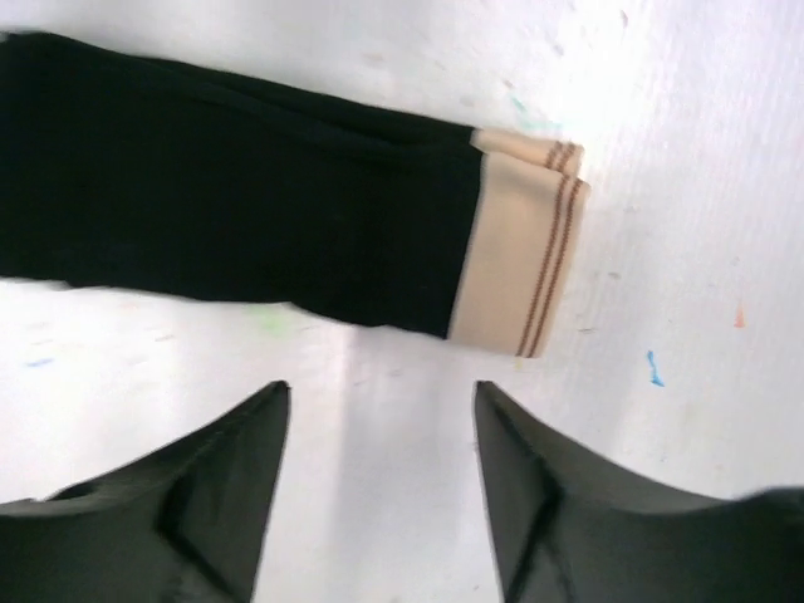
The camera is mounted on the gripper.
Relative to the gripper, the black cloth @ (160, 176) is on the left.
In the pointing direction, the distance still to close between the jaws and the black cloth @ (160, 176) is 8.9 cm.
